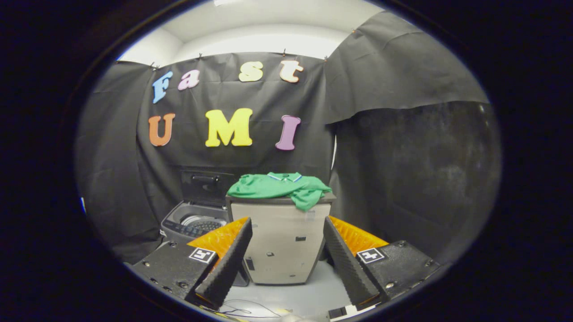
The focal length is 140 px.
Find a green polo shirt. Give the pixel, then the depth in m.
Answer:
[280,188], 0.488 m

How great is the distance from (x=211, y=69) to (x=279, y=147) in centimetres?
101.4

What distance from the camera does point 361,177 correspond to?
0.751 metres

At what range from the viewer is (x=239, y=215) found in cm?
47.2

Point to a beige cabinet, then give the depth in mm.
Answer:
[281,241], 521 mm

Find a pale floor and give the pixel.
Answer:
(313, 295)

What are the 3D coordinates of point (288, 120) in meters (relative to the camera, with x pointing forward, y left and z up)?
(1.031, 0.013, 0.356)

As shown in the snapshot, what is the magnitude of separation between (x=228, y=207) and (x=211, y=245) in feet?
1.426

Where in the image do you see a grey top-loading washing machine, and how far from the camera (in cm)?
[193, 223], 63.0 cm

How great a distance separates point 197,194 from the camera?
71.3cm

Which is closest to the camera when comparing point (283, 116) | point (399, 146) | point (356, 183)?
point (399, 146)

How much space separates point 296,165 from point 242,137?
45.9 centimetres

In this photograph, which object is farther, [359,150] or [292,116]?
[292,116]

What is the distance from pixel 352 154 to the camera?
82.4cm

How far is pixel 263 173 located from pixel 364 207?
0.742 m

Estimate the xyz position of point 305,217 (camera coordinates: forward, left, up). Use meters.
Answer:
(0.492, -0.054, -0.228)

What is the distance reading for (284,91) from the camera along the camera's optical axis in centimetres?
98.5

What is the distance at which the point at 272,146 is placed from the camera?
1.045 metres

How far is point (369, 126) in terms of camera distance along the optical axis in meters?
0.666

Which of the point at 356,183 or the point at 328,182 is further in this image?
the point at 328,182

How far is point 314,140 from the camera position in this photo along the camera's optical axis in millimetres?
1031
